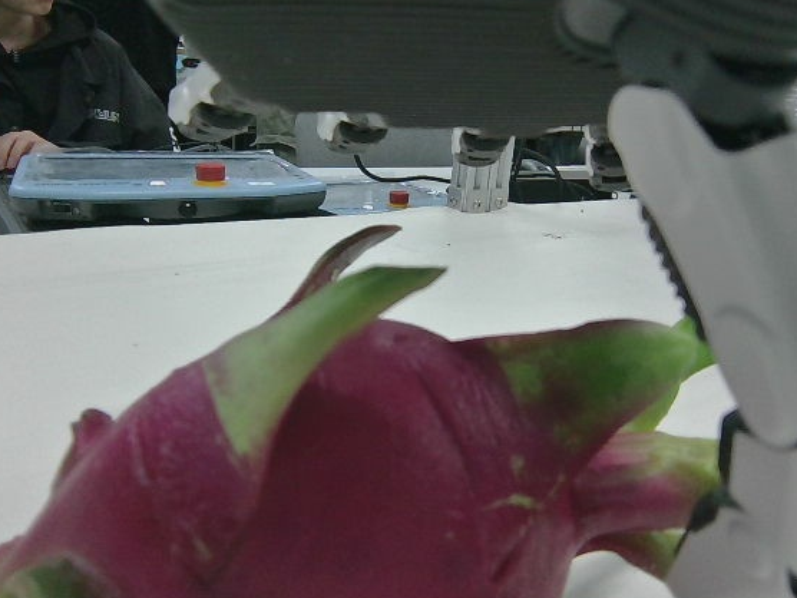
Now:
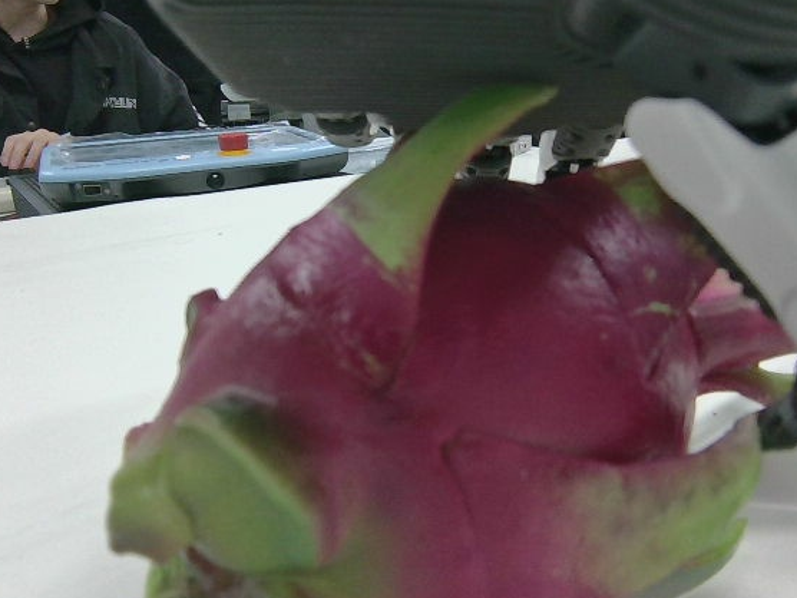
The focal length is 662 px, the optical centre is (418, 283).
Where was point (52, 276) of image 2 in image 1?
out of view
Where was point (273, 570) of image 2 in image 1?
out of view
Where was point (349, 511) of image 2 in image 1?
out of view
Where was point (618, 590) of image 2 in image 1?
out of view
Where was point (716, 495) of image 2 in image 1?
out of view
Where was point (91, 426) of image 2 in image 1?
out of view
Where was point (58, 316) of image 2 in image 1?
out of view
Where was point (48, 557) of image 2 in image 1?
out of view
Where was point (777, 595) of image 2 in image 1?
out of view
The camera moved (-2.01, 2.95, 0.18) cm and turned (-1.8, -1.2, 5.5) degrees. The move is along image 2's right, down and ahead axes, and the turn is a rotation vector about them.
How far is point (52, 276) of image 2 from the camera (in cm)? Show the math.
Same point in image 1: out of view, so can't triangulate
Estimated depth ≈ 38.0 cm
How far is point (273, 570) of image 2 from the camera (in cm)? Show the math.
Same point in image 1: out of view, so can't triangulate
Estimated depth ≈ 9.7 cm
